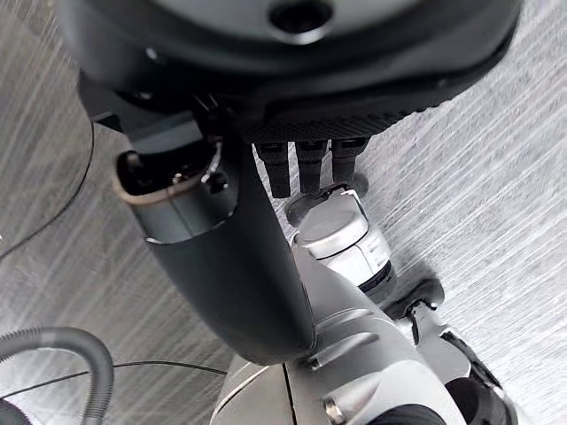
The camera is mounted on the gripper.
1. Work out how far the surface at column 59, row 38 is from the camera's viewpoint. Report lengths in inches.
24 inches.
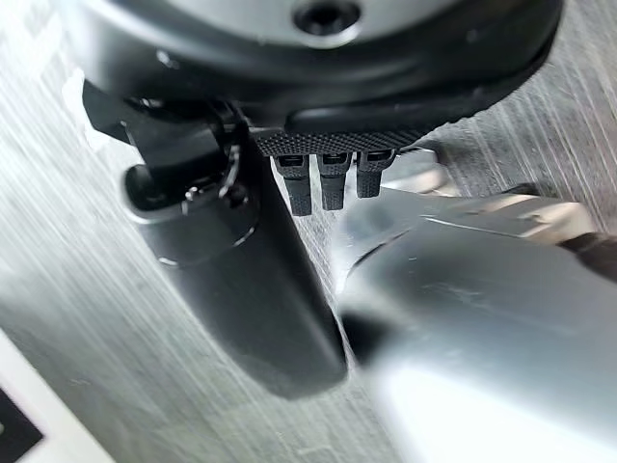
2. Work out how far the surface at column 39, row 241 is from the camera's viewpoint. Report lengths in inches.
39 inches.
